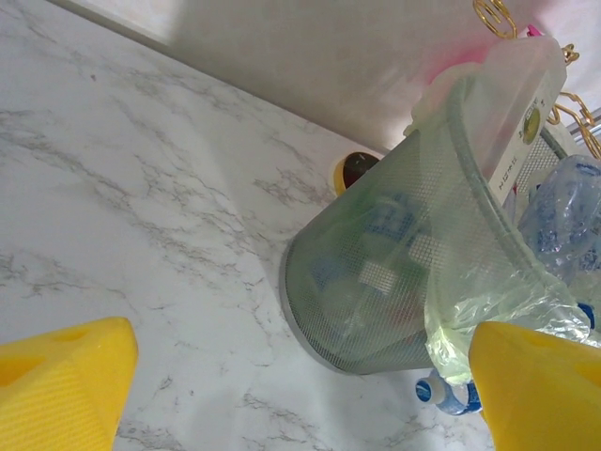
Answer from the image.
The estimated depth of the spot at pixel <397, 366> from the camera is 15.0 inches.
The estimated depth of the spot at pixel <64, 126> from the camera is 15.4 inches.
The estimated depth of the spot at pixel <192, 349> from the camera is 14.4 inches.
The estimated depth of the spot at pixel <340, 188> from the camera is 23.5 inches.
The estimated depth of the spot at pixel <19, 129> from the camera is 14.3 inches.
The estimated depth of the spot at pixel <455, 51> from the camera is 22.1 inches.
